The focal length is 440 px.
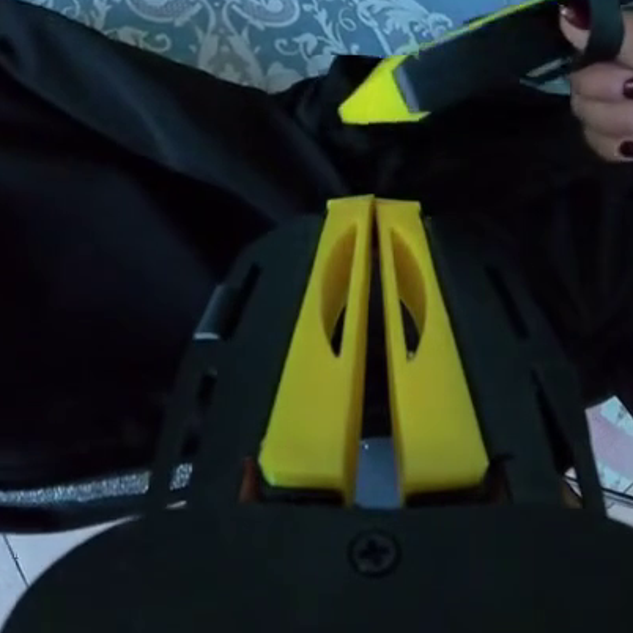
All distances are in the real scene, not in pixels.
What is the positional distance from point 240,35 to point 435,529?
37.2cm

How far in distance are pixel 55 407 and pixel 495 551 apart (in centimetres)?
23.3

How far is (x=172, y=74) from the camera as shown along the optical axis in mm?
243

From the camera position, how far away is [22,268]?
0.219m

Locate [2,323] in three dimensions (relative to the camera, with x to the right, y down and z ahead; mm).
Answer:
(-170, 12, 211)

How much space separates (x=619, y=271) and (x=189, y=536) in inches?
21.29

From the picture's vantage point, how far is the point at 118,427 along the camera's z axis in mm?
234

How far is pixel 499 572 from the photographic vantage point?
0.051 meters

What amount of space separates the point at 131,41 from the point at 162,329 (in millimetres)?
222

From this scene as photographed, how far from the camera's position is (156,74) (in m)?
0.237

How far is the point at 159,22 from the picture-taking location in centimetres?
29.0

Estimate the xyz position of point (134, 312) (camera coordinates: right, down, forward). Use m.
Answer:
(-0.104, 0.001, 0.246)

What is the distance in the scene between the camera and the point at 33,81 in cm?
21.4

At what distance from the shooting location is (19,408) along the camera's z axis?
8.26 inches

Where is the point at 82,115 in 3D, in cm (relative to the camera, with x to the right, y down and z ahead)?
(-14.3, -11.1, 22.8)

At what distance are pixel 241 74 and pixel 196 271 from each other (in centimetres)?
17.1

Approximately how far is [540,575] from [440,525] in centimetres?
1.5

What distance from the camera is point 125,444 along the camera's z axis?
0.233m
